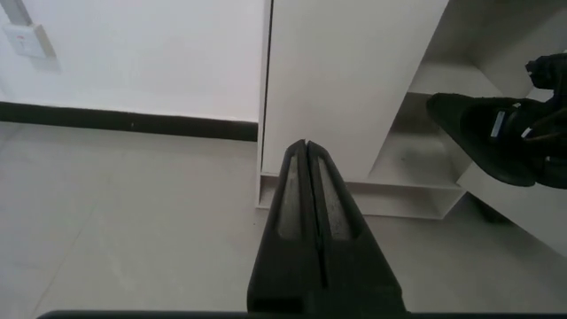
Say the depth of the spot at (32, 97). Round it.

0.69 m

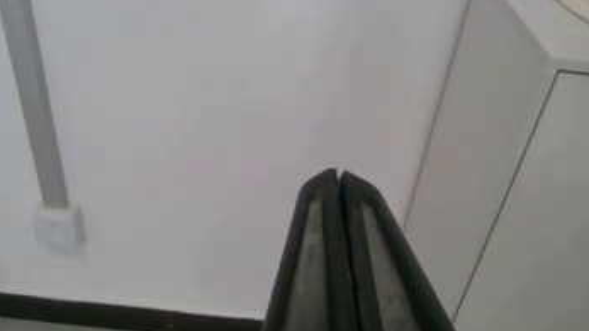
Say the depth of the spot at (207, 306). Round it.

0.89 m

